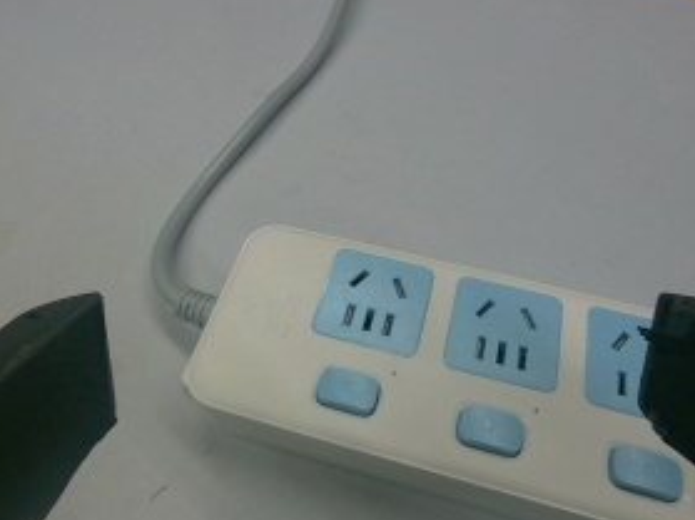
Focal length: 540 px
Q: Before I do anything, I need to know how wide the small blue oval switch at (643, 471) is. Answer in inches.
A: 0.5 inches.
